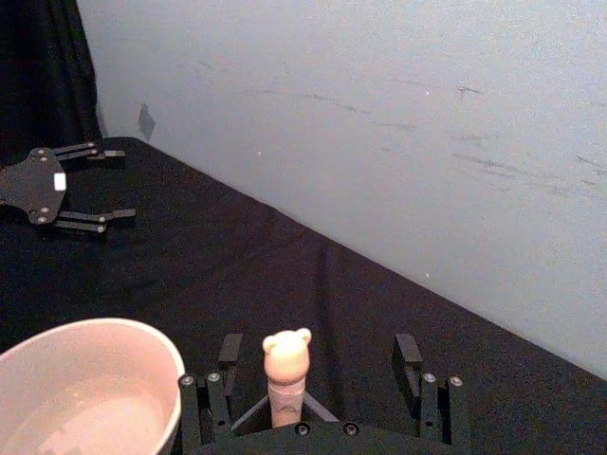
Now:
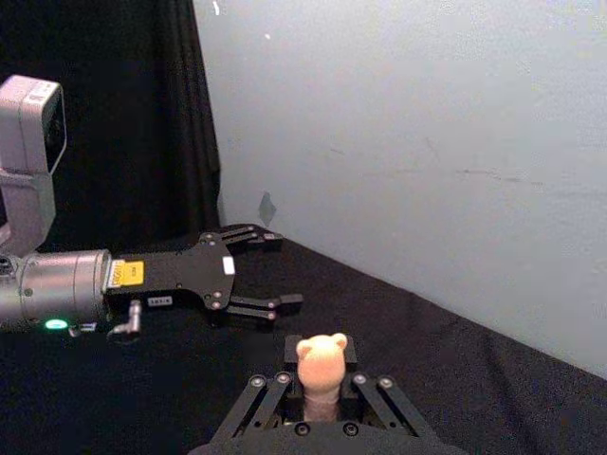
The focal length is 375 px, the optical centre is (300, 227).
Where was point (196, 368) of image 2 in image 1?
[48, 277]
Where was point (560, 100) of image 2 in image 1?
[384, 35]
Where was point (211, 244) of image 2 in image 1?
[43, 160]
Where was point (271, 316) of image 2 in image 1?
[101, 229]
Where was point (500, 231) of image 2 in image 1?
[338, 154]
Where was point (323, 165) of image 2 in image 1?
[195, 78]
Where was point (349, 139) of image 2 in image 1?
[217, 53]
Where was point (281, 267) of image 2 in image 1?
[154, 182]
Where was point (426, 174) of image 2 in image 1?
[283, 96]
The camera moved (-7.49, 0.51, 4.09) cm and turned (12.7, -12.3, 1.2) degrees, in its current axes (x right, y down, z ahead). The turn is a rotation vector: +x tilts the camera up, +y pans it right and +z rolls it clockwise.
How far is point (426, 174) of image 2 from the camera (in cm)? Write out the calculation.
In image 1: (283, 96)
Lens distortion: small
Without the rotation = (283, 96) rotated by (-12.7, 12.3, -1.2) degrees = (361, 183)
Shift in x = 361 - 426 = -65 px
Pixels from centre = 361 - 300 = 61 px
Depth = (focal length * move right - pixels from centre * move ahead) / shift = (375 * (-7.49) - 61 * 4.09) / (-65) = (-2808.75 - 249.49) / (-65) = -3058.24 / (-65) = 47.0 cm
